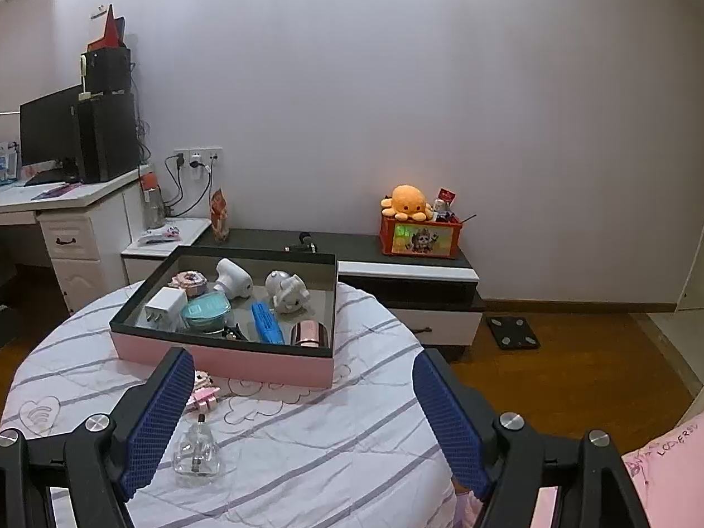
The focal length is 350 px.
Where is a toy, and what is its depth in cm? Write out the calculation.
Position in the image: (408, 203)
Edge pixels: (406, 220), (407, 185)
Apparent size = √((407 − 406)² + (220 − 185)²) = 35 px
Physical size ≈ 14.1 cm
Distance from the camera = focal length × physical size / apparent size = 350 × 14.1 / 35 = 141.0 cm
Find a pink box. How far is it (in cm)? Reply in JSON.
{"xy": [139, 341], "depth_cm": 38.5}
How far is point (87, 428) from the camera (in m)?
0.07
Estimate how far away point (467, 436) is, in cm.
7.2
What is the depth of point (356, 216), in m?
1.57
